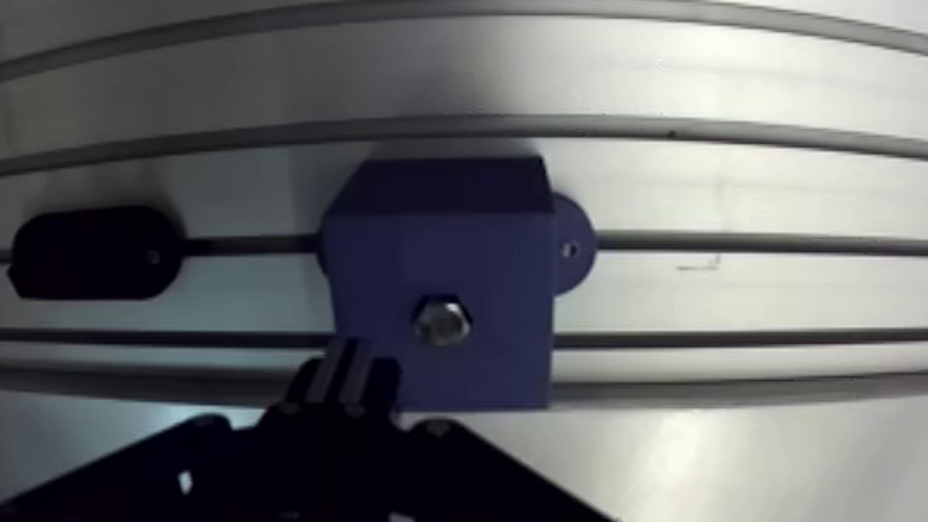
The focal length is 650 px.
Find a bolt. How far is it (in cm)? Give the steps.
Pixel: (444, 322)
Edge pixels: (414, 321), (471, 321)
Size in the image = 471 - 414 = 57 px
Actual size ~ 1.9 cm
Depth = focal length * actual size / size in the image = 650 * 1.9 / 57 = 21.7 cm
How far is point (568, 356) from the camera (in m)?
0.303
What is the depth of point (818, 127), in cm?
24.5
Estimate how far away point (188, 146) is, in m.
0.268
